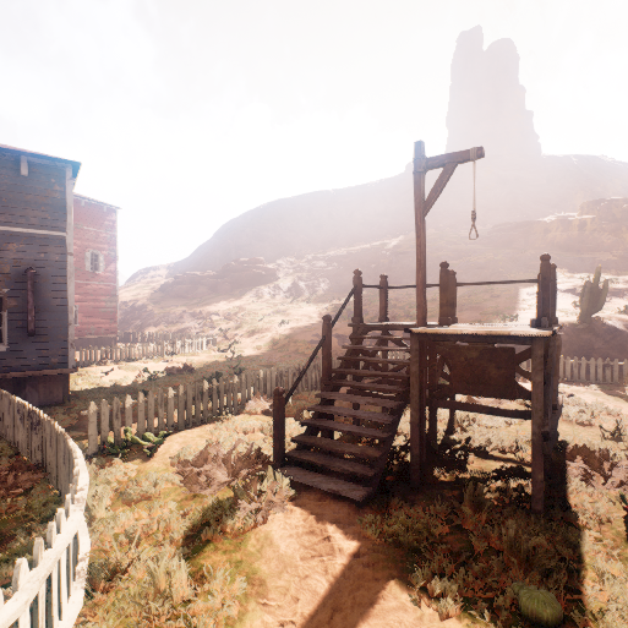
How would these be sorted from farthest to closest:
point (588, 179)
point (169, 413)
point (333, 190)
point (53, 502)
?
point (333, 190)
point (588, 179)
point (169, 413)
point (53, 502)

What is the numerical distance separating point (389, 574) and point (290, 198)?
254ft

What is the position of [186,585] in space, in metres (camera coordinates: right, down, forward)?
(-1.21, 2.58, 3.71)

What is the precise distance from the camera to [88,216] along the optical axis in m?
29.5

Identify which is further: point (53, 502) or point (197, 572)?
point (53, 502)

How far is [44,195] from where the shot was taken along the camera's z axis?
11509mm

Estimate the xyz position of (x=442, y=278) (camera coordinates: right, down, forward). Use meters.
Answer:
(2.36, -0.65, 7.14)

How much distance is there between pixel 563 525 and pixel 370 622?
104 inches

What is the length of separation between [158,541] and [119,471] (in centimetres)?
244

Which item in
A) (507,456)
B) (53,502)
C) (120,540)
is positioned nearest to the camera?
(120,540)

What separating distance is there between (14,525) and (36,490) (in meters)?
0.98

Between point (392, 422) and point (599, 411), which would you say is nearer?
point (392, 422)

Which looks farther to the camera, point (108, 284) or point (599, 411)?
point (108, 284)

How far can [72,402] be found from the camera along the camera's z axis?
11939mm

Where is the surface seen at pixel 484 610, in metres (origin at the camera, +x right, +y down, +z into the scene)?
(1.54, 2.68, 3.49)

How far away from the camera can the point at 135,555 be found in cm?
413

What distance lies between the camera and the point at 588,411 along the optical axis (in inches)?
384

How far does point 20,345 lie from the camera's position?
11.2 metres

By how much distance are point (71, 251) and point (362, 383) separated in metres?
9.97

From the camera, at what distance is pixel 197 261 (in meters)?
65.9

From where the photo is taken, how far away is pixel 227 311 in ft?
134

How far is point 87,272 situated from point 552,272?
30.7 metres

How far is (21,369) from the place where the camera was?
11195 millimetres
